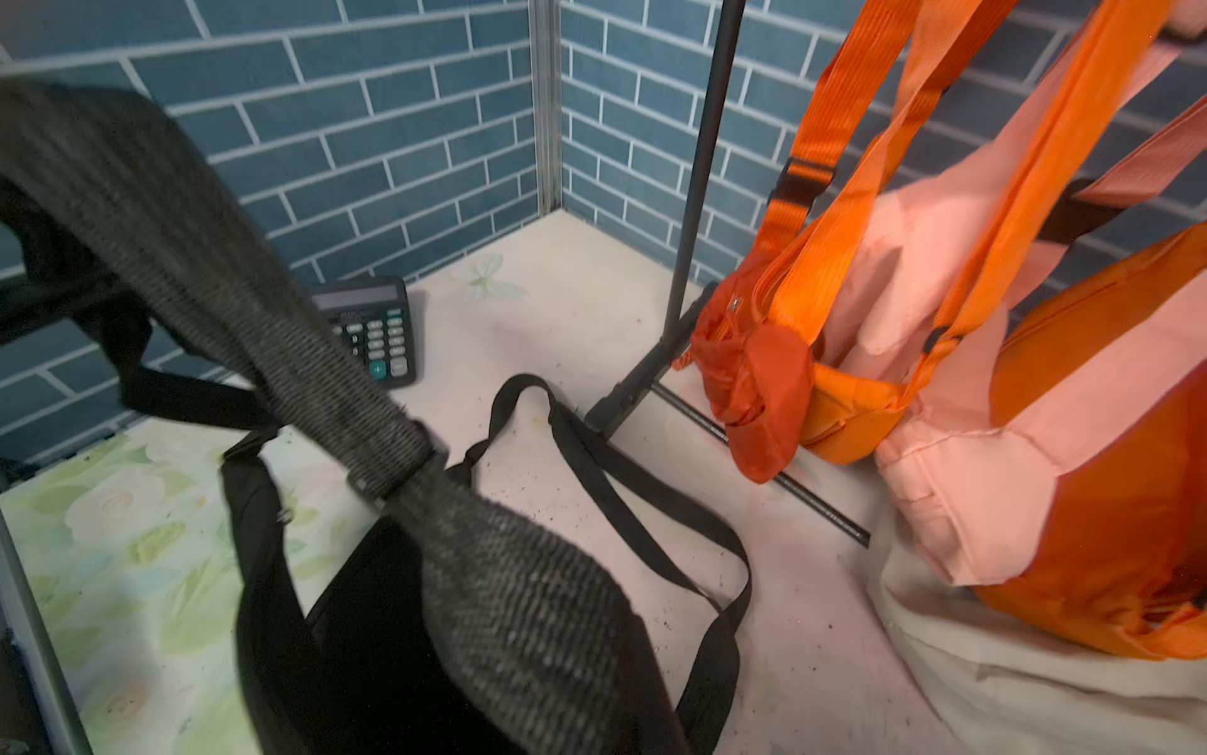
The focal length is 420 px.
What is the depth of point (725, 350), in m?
0.348
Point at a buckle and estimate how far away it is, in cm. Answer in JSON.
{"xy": [798, 190], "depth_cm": 34.8}
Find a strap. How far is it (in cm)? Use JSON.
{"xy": [857, 72], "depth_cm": 28.8}
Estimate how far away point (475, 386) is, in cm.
49.6
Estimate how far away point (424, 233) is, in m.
0.623
